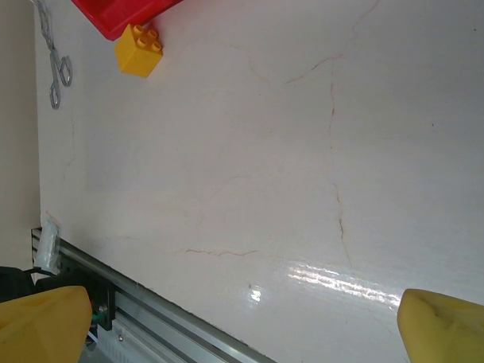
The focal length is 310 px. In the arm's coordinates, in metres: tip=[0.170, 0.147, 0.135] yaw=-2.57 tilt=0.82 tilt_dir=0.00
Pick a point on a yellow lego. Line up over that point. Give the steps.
Yellow lego: pixel (138, 49)
Going straight down, the gripper lands at: (384, 239)
Error right in the image ≈ -0.229 m
Error up in the image ≈ 0.160 m
Image right, in the arm's axes = (cos(yaw), sin(yaw)) = (cos(-2.57), sin(-2.57)) = (-0.841, -0.541)
Image up, in the arm's axes = (-sin(yaw), cos(yaw)) = (0.541, -0.841)
Move = error right × image right + error up × image up = -0.229 × (-0.841, -0.541) + 0.160 × (0.541, -0.841) = (0.279, -0.011) m
New position = tip + move = (0.170, 0.147) + (0.279, -0.011) = (0.449, 0.136) m
Length of the move = √(0.279² + (-0.011)²) = 0.279 m
Lined up to begin with (within 0.02 m)? 0.279 ≥ 0.02, so no
